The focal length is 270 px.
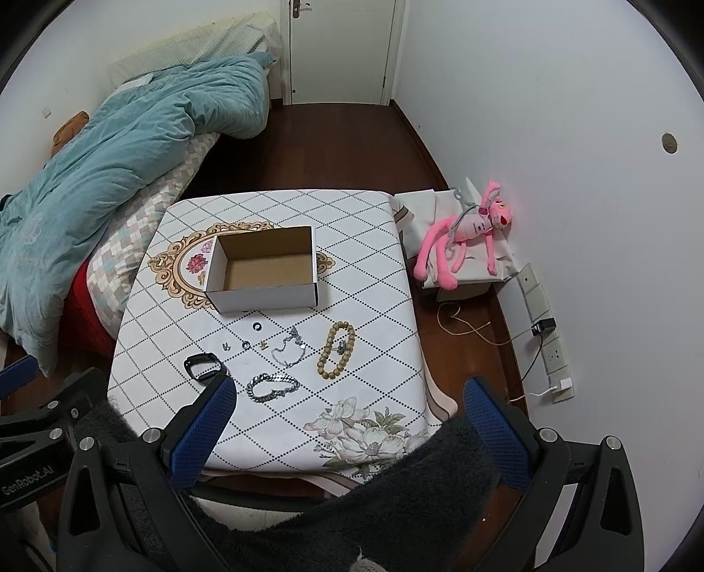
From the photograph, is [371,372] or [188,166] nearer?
[371,372]

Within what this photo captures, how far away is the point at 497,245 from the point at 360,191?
0.54 meters

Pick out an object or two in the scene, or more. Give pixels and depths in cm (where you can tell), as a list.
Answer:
- empty open cardboard box (266, 275): 47.4 cm
- black wristband (203, 368): 38.3 cm
- wooden bead bracelet (337, 355)
- thin silver chain (288, 348)
- pink plush toy (462, 233): 85.6 cm
- silver chain bracelet (272, 387)

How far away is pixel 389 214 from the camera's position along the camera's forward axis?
57.8 cm

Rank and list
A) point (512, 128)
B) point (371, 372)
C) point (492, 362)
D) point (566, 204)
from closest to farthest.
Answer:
point (371, 372) → point (566, 204) → point (512, 128) → point (492, 362)

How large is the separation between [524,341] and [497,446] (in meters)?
0.87

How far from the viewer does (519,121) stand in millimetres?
610

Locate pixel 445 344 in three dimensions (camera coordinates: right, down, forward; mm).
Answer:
(335, 159, 900)

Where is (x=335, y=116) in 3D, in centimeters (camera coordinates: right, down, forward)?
(-11.7, -141.7, 176.5)

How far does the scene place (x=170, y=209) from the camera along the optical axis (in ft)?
1.83

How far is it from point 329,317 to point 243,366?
16.2 cm

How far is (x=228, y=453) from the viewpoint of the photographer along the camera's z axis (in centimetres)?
32.2

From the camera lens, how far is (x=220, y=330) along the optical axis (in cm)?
41.8

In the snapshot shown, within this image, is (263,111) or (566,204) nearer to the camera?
(566,204)

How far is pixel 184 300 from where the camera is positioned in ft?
1.44

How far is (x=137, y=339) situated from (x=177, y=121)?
635 millimetres

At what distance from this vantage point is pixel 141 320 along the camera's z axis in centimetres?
41.0

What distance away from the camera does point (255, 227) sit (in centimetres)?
53.6
